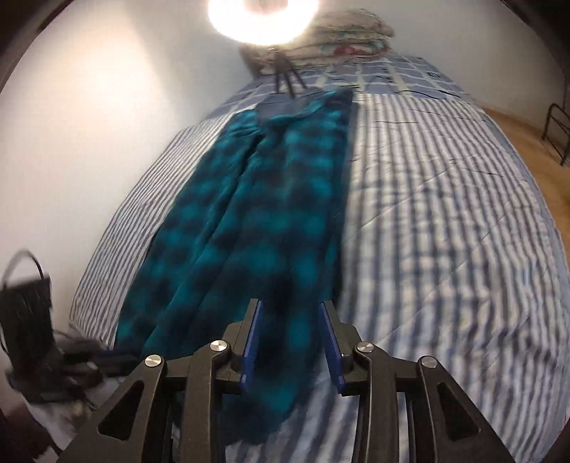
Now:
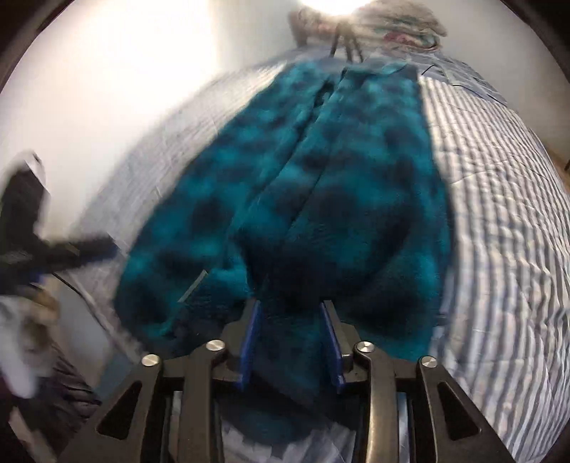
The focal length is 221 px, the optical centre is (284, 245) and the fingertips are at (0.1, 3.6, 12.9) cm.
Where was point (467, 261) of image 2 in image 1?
[366, 309]
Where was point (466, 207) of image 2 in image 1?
[374, 249]
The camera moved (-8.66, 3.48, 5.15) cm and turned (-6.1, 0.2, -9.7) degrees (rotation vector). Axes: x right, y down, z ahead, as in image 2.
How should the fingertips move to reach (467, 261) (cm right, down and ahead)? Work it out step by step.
Same point in image 1: (366, 309)
Lens distortion: too large to triangulate
Depth ≈ 13.3 cm
Right of the camera ≈ 14.9 cm
Down from the camera ≈ 1.3 cm
From the fingertips = (right, down, depth) - fingertips = (14.9, 1.3, 13.3) - (0.1, 3.6, 12.9) = (14.8, -2.3, 0.4) cm
Between the fingers? no
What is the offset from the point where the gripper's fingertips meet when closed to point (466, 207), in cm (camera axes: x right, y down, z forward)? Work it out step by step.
Same point in image 1: (374, 249)
Lens distortion: too large to triangulate
Depth ≈ 15.7 cm
Right of the camera ≈ 17.5 cm
Down from the camera ≈ -3.7 cm
From the fingertips = (right, down, depth) - fingertips = (17.5, -3.7, 15.7) - (0.1, 3.6, 12.9) = (17.4, -7.3, 2.8) cm
Between the fingers? no
